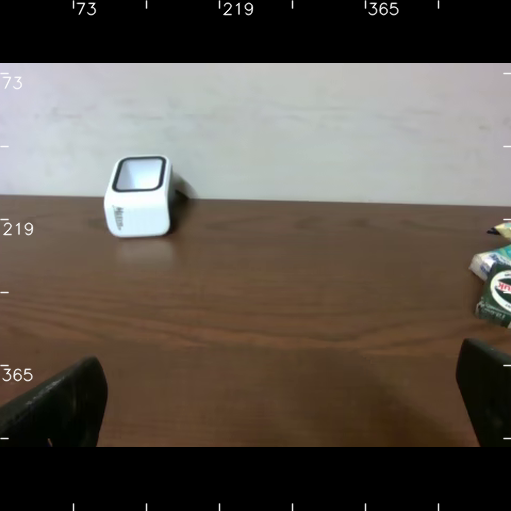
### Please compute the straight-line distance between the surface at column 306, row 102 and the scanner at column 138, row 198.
around 0.279 metres

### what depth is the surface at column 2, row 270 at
around 0.447 metres

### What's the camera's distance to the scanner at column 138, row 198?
around 0.476 metres

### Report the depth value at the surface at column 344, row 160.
around 0.556 metres

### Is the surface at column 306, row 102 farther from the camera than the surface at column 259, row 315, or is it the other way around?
the surface at column 306, row 102

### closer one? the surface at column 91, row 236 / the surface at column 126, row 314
the surface at column 126, row 314

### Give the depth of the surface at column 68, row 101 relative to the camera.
around 0.547 metres

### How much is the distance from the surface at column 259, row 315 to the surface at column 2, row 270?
around 0.337 metres

